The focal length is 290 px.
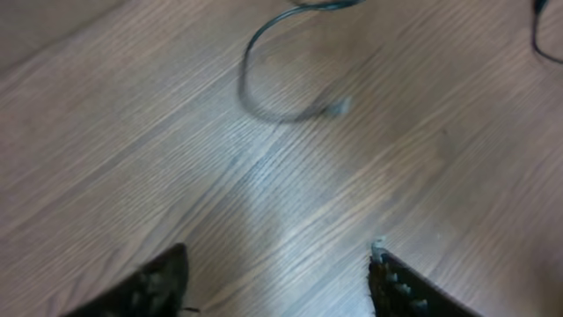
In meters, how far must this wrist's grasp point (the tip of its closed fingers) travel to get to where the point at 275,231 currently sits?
0.28

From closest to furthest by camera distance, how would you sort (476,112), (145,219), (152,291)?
(152,291)
(145,219)
(476,112)

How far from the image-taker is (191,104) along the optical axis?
37.6cm

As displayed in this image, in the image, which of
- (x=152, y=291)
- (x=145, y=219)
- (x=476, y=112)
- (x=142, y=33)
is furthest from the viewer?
(x=476, y=112)

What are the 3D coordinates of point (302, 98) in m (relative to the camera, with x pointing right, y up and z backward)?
(0.027, 0.084, -0.396)

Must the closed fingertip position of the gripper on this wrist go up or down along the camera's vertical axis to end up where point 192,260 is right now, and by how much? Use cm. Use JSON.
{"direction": "down", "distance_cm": 9.1}

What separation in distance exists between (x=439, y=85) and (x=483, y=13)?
0.15 m

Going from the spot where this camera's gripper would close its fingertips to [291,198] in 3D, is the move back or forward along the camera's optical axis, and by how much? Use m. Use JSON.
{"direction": "forward", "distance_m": 0.282}

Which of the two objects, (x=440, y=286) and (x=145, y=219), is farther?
(x=440, y=286)

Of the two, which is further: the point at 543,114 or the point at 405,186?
the point at 543,114

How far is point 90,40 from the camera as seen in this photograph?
0.37 meters

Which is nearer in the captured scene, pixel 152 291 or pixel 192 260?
pixel 152 291

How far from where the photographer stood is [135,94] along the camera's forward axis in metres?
0.37

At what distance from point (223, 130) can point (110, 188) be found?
0.16 m

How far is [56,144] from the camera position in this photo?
0.35 m

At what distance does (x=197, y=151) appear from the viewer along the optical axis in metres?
0.37

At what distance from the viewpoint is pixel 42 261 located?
1.088ft

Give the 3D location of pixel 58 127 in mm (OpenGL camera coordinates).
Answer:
(-278, 39, -352)

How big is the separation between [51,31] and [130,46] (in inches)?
3.44

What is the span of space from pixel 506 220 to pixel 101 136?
569mm

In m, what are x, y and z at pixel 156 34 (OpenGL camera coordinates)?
(-0.170, 0.167, -0.382)

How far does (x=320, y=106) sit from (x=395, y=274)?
1.117 feet

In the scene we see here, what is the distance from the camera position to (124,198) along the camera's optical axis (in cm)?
35.1

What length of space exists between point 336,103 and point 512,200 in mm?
299

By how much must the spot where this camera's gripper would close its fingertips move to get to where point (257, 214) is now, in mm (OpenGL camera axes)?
(-31, -38, -274)

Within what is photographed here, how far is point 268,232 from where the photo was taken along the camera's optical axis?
36.8 centimetres

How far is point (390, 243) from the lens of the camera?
1.268 ft
